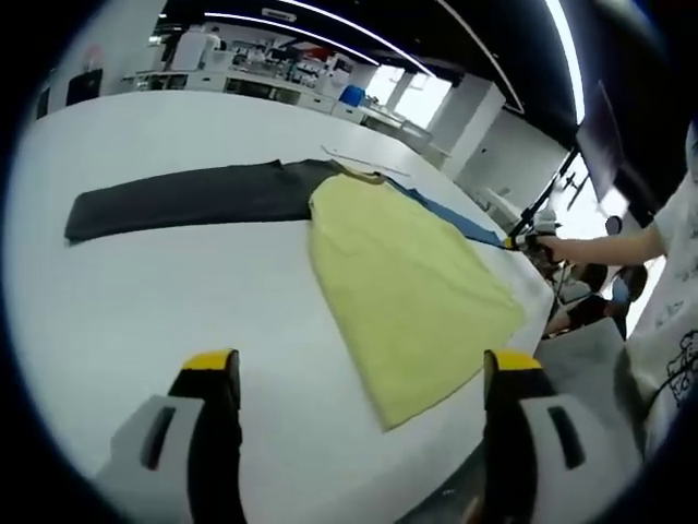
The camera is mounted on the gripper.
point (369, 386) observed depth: 15.5 cm
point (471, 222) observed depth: 62.5 cm
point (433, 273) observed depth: 30.9 cm
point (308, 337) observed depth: 16.6 cm
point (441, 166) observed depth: 382.5 cm
